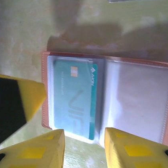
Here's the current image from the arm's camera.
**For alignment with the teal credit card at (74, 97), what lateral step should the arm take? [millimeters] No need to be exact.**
left by 9 mm

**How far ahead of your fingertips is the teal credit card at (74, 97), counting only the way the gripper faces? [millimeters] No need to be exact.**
approximately 77 mm

